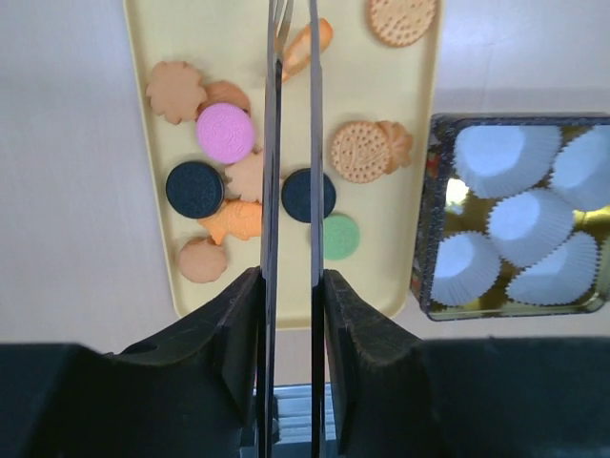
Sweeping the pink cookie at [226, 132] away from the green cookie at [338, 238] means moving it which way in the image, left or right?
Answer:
Left
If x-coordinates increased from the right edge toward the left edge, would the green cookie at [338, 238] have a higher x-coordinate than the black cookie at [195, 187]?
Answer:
No
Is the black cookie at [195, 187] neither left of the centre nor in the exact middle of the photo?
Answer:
No
